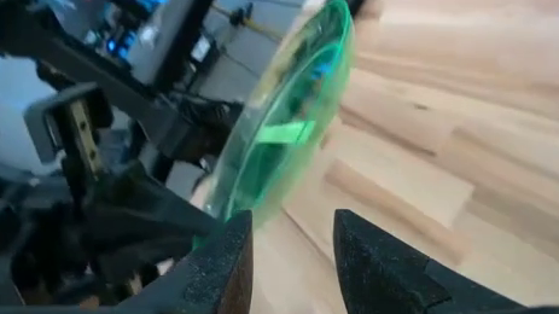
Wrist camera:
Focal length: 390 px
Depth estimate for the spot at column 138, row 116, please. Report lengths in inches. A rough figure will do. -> 20 inches
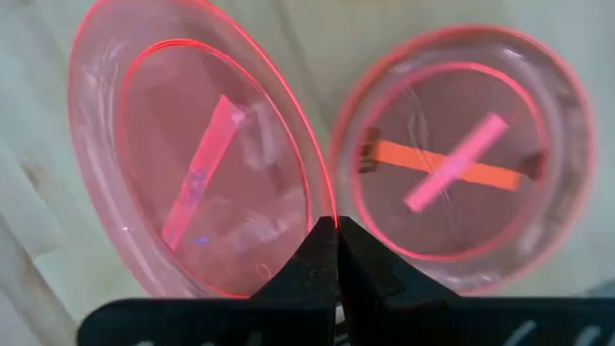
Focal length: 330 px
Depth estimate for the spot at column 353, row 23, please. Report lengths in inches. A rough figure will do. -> 12 inches
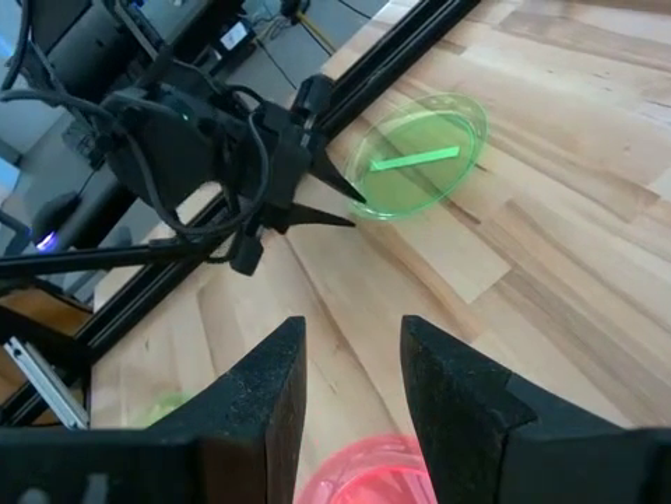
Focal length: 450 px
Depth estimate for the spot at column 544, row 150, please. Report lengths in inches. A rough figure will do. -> 15 inches
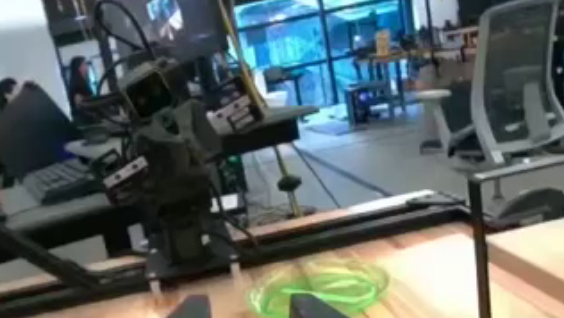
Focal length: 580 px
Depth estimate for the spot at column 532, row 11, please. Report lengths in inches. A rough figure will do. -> 105 inches
